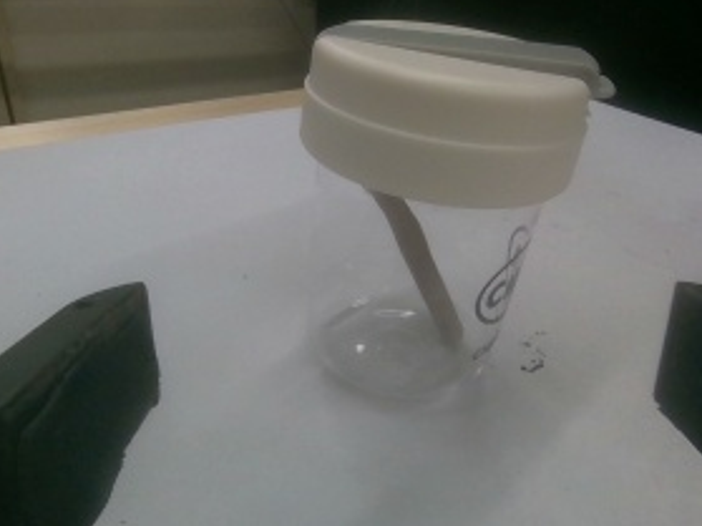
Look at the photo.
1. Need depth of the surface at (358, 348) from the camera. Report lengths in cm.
18.2 cm
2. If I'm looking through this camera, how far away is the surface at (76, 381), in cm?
6.8 cm
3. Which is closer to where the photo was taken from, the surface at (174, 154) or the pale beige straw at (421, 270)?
the pale beige straw at (421, 270)
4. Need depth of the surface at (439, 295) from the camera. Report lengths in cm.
15.9 cm
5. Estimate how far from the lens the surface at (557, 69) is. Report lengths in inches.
5.6 in
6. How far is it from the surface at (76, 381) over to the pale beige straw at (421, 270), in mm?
102 mm
